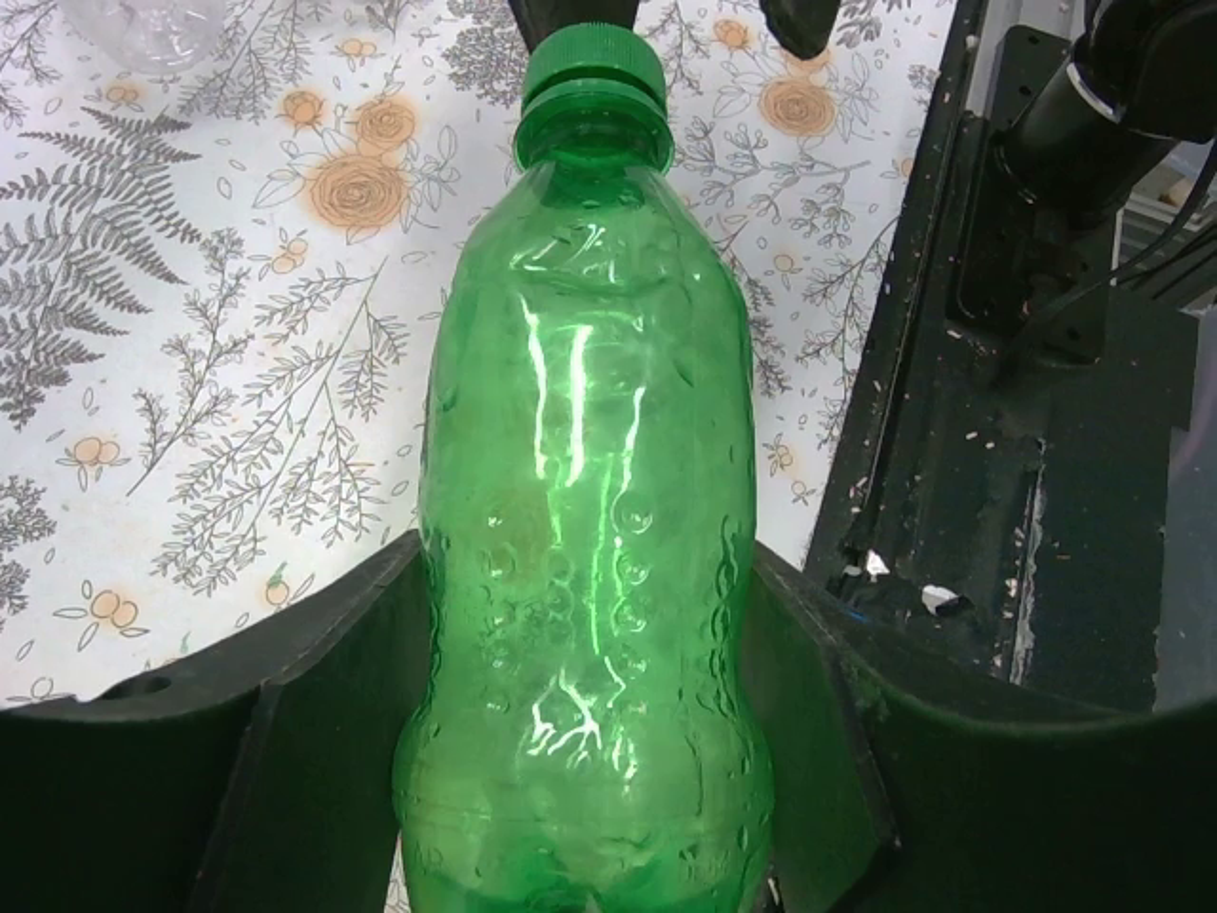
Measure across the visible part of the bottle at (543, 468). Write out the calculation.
Actual size ≈ 5.2 cm
Edges: (423, 468), (753, 468)
Size in pixels = 753 - 423 = 330 px
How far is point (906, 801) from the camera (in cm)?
6.9
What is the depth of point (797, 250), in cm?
34.1
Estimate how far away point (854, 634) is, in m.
0.09
